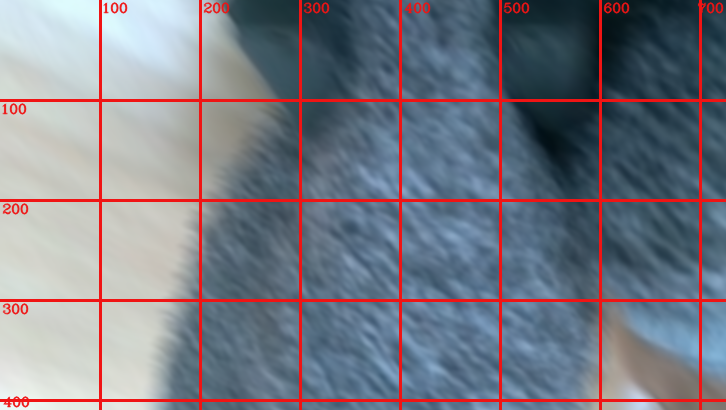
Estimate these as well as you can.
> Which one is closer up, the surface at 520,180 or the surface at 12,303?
the surface at 520,180
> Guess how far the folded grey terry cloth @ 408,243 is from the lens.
8.2 cm
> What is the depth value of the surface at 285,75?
8.3 cm
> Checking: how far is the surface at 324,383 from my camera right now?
8.9 cm
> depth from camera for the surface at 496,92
7.8 cm
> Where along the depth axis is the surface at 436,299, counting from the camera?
8.3 cm
